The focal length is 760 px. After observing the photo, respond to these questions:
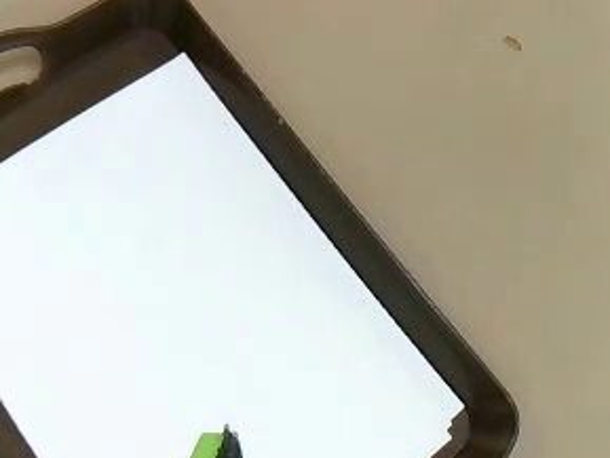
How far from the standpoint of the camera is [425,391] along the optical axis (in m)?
0.471

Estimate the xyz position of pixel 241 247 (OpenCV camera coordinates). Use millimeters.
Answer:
(-40, 12, 478)

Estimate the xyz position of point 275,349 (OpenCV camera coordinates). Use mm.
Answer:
(-19, 73, 462)

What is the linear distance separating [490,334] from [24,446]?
0.307 meters

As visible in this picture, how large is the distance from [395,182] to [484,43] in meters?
0.148

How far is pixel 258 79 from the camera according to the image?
520mm

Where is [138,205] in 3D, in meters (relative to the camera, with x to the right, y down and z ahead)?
(-0.106, -0.014, 0.473)

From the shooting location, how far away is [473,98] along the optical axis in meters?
0.553

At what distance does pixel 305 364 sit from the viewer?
462mm

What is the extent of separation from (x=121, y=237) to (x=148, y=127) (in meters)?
0.076

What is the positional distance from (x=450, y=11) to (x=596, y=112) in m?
0.143

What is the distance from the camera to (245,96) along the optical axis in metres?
0.493

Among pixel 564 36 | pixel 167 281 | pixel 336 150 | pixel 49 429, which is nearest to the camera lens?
pixel 49 429

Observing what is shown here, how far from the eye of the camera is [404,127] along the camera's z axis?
532mm

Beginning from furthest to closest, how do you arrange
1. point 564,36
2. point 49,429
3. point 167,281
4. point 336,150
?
point 564,36 > point 336,150 > point 167,281 > point 49,429

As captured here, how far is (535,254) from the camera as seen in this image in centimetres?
52.3

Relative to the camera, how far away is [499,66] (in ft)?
1.863

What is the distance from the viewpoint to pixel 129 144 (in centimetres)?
48.4

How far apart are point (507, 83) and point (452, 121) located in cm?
6.2

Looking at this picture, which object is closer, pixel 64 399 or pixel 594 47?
pixel 64 399

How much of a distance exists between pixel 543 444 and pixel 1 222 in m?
0.380

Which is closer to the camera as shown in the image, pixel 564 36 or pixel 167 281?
pixel 167 281
